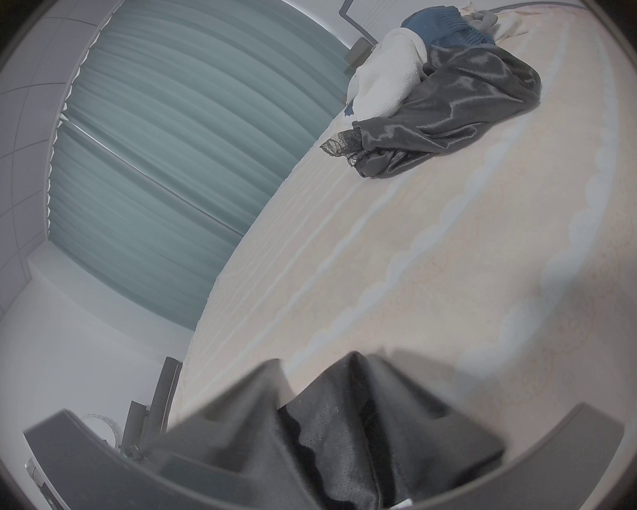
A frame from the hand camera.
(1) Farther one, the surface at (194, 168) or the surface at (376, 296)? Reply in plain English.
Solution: The surface at (194, 168) is further away.
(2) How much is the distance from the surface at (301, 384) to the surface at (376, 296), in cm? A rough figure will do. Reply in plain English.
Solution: Straight line: 9cm.
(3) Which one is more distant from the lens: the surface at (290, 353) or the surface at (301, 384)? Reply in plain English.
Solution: That would be the surface at (290, 353).
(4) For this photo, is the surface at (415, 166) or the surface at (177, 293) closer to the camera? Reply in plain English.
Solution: The nearer one is the surface at (415, 166).
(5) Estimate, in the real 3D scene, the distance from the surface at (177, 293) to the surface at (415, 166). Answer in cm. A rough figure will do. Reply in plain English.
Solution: Just about 236cm.
